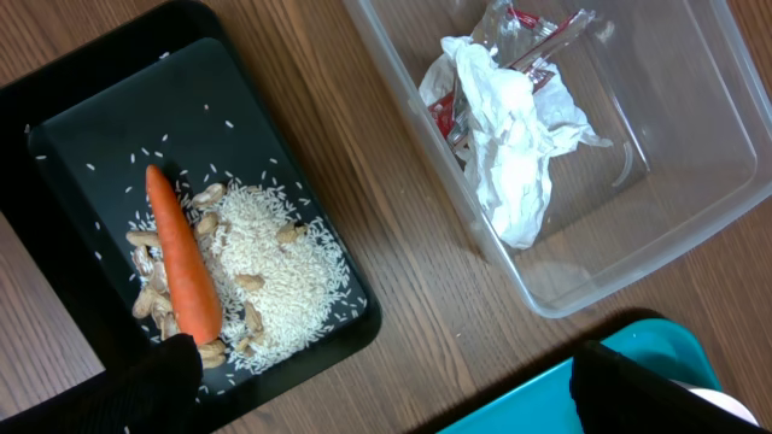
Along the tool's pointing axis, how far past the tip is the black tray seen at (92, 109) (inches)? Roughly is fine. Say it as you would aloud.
Nine inches.
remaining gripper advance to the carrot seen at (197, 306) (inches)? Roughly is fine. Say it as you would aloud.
Six inches.
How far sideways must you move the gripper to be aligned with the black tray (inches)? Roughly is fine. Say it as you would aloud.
Left nine inches.
